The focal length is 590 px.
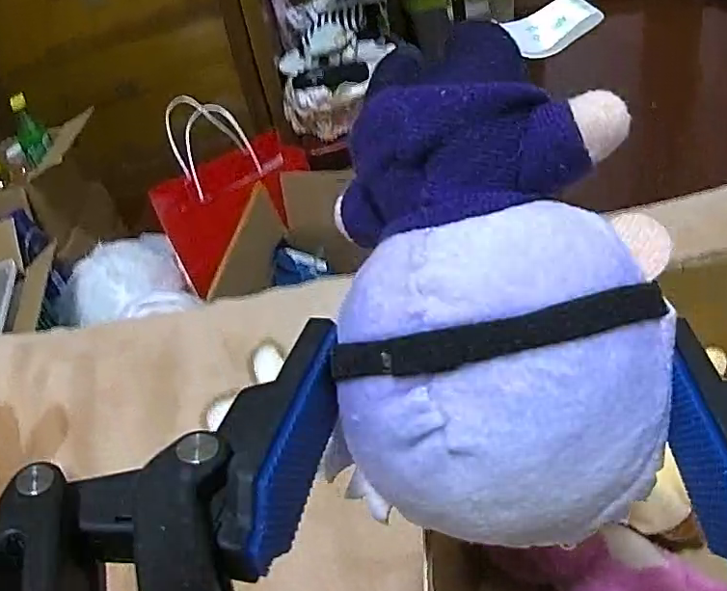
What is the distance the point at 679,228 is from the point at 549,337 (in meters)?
0.326

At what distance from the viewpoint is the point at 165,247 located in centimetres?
90.8

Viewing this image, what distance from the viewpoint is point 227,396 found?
1.176ft

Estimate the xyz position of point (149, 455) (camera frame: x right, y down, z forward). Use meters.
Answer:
(-0.132, 0.100, 0.337)

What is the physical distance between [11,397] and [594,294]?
0.434 meters

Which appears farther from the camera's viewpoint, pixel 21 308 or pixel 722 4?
pixel 722 4

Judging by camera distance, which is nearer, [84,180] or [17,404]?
[17,404]

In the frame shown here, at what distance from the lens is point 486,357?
3.46 inches

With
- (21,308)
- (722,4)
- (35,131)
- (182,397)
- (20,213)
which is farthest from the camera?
(722,4)

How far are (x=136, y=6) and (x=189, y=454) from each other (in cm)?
130.2

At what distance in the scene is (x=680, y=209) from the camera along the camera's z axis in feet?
1.207

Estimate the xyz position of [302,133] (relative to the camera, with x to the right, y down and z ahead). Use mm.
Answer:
(-131, -322, 1179)

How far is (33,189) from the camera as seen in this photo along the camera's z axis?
0.896m

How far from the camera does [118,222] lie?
1.167m

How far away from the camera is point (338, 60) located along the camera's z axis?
1122 mm

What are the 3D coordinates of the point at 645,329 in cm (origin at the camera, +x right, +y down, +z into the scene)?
(4.5, 0.7, 8.9)

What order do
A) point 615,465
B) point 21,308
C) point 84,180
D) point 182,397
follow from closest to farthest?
point 615,465 < point 182,397 < point 21,308 < point 84,180

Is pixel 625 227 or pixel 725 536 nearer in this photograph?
pixel 725 536

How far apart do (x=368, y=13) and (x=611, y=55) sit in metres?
0.739

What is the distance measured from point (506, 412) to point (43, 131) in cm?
114.5

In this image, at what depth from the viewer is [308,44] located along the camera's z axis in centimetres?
116.2

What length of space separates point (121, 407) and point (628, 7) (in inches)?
76.04

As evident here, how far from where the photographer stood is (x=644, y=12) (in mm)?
1622
